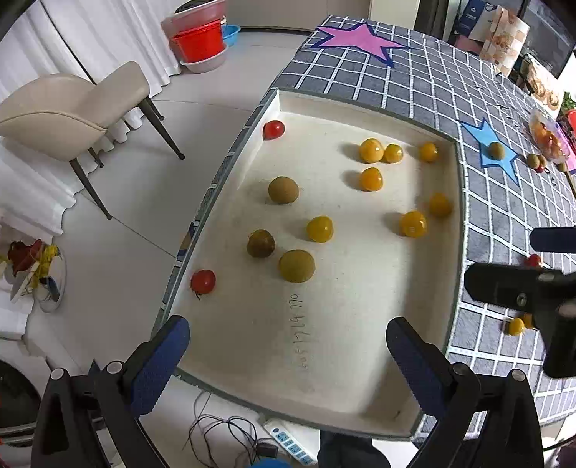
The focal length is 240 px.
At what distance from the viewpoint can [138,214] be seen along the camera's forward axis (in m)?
0.866

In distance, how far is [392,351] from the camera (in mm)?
93

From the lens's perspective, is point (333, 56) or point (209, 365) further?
point (333, 56)

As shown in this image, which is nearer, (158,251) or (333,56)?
(333,56)

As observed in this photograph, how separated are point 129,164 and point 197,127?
40.7cm

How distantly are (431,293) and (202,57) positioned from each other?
1627mm

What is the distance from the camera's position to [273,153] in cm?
23.3

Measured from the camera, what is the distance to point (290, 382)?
15.7 cm

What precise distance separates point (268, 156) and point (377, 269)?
0.151 metres

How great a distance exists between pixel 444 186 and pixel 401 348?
0.638 feet

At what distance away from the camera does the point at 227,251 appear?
0.647 ft

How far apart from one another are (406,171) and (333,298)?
0.151 m

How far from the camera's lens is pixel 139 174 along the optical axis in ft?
3.099

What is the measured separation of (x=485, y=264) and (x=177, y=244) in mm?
877

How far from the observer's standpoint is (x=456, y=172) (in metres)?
0.187

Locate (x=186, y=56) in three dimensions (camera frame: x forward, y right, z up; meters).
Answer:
(1.090, -0.633, 1.145)

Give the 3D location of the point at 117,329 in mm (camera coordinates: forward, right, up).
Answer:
(703, -679, -365)

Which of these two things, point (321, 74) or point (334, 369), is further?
point (321, 74)

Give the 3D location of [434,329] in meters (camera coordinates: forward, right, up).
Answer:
(0.154, 0.120, -0.075)

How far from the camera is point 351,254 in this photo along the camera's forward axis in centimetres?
19.0

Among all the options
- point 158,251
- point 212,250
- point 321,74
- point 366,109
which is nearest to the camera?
point 212,250

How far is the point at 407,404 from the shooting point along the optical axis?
0.449ft

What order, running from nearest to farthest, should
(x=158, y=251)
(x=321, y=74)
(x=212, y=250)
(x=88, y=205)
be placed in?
(x=212, y=250), (x=321, y=74), (x=158, y=251), (x=88, y=205)
